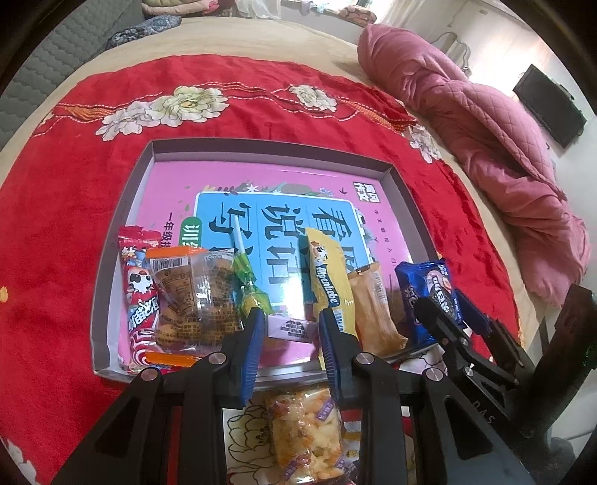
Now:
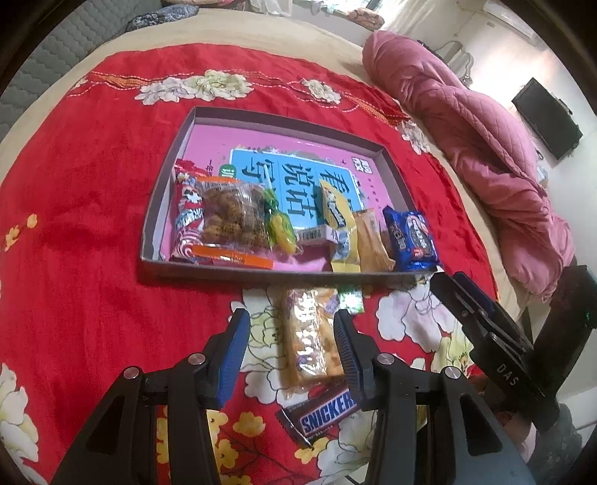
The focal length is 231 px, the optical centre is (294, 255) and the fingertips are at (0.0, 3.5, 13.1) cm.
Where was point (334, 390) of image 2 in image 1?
out of view
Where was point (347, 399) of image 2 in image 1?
out of view
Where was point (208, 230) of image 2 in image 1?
[162, 331]
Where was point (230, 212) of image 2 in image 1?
[182, 309]
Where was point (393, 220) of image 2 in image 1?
[408, 282]
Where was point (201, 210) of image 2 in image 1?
[153, 301]
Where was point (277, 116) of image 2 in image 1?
[254, 140]
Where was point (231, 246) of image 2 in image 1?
[193, 349]
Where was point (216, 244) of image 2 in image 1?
[173, 350]
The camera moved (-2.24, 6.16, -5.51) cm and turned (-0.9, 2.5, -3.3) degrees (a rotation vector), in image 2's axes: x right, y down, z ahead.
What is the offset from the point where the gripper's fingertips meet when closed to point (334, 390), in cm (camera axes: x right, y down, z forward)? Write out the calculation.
Same point in image 1: out of view, so can't triangulate
Estimated depth ≈ 15.6 cm
Right of the camera ≈ 3.2 cm
Down from the camera ≈ 10.6 cm
Offset = (right, down, depth) - fingertips = (3.2, 10.6, 15.6) - (0.0, 3.5, 13.1) = (3.2, 7.1, 2.5) cm
Between the fingers? no
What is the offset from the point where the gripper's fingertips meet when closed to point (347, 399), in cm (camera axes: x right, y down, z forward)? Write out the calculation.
Same point in image 1: out of view, so can't triangulate
Estimated depth ≈ 14.9 cm
Right of the camera ≈ 4.1 cm
Down from the camera ≈ 11.1 cm
Offset = (right, down, depth) - fingertips = (4.1, 11.1, 14.9) - (0.0, 3.5, 13.1) = (4.1, 7.6, 1.8) cm
Between the fingers? no
